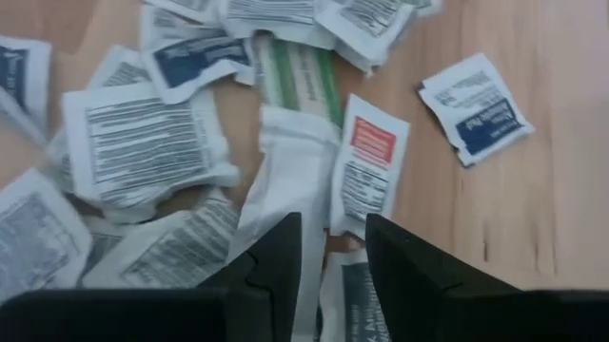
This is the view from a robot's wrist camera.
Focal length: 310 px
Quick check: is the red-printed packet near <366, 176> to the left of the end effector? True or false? false
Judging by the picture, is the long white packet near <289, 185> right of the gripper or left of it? left
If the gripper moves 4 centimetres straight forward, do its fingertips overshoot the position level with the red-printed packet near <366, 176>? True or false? true
